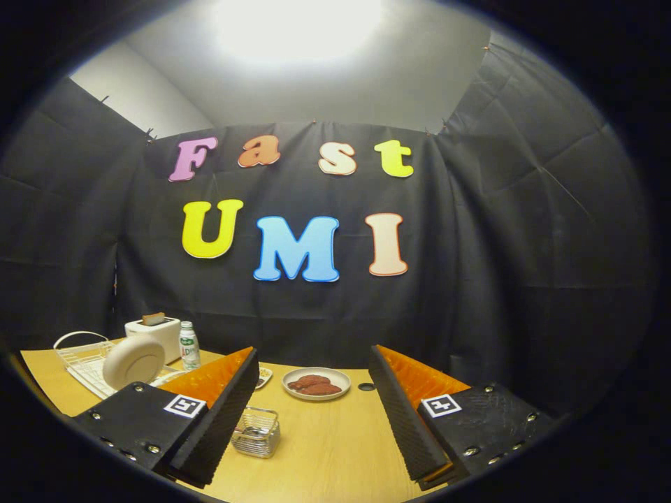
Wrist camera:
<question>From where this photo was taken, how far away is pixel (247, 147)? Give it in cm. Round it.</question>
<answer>105 centimeters.</answer>
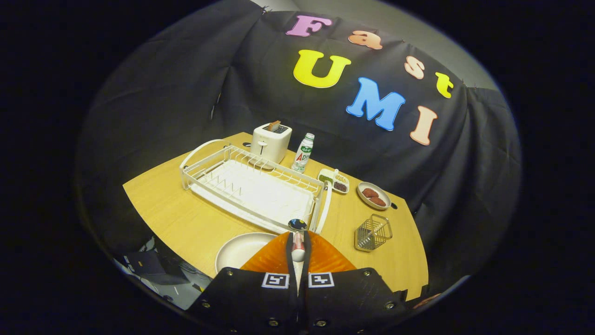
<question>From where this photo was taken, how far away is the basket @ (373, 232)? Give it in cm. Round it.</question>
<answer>34 centimeters.</answer>
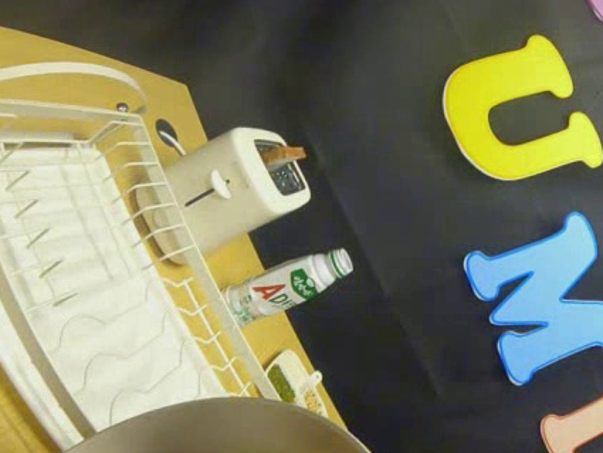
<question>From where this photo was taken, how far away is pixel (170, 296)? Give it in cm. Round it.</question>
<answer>51 centimeters.</answer>
